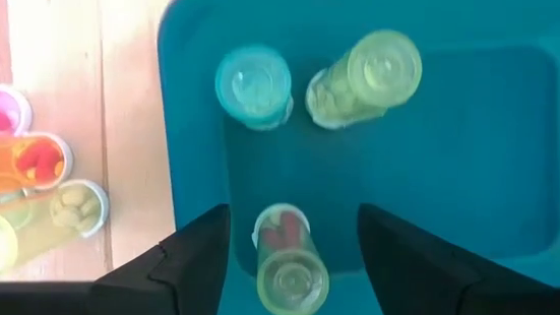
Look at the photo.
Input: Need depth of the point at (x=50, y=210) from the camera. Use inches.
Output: It's about 5.0 in away.
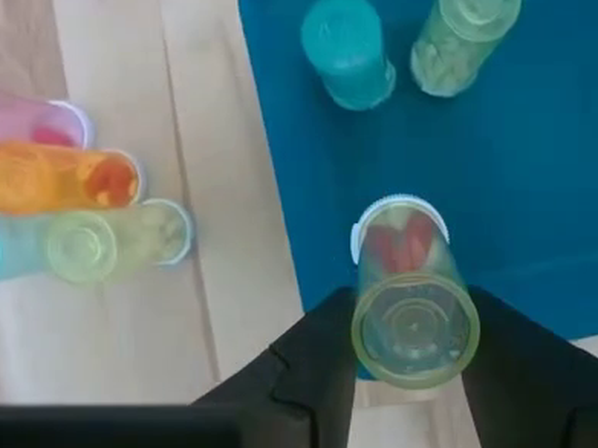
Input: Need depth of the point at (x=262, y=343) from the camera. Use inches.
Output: It's about 8.3 in away.
